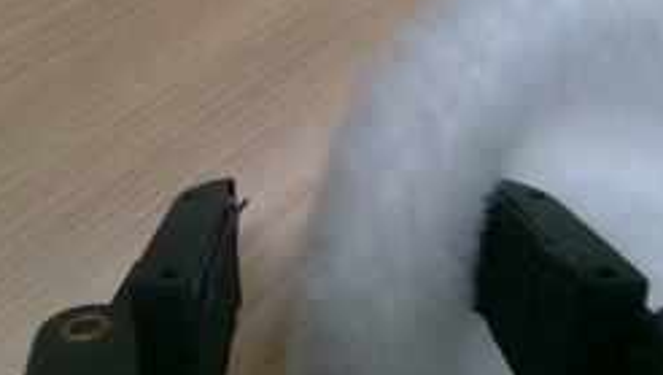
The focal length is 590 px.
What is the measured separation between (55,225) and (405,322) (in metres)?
0.08

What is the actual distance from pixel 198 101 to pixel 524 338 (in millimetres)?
85

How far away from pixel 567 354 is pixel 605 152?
0.200 feet

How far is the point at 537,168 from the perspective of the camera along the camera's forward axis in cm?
11.8

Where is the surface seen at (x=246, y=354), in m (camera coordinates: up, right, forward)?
(-0.034, -0.018, 0.119)

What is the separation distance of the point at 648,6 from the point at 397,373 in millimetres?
106

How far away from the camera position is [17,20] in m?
0.13

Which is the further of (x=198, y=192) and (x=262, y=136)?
(x=262, y=136)

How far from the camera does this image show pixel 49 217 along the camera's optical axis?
0.401 ft

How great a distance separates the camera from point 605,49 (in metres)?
0.14

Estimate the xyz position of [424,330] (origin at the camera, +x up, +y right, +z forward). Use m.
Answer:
(-0.023, 0.014, 0.093)

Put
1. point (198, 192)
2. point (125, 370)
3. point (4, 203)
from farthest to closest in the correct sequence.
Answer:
point (4, 203) > point (198, 192) > point (125, 370)

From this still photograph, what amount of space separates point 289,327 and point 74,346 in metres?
0.06

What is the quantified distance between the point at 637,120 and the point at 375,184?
0.202 ft

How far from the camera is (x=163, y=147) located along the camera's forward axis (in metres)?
0.13

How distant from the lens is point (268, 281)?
0.12 meters

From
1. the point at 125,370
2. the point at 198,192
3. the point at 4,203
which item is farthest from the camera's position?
the point at 4,203

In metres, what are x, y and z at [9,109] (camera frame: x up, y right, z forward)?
(0.018, -0.073, 0.127)

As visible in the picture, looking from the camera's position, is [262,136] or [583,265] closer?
[583,265]

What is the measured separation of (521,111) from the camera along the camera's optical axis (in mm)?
117

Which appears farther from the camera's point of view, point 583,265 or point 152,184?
point 152,184

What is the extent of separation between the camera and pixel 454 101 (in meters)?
0.11

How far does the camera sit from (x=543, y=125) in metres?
0.12
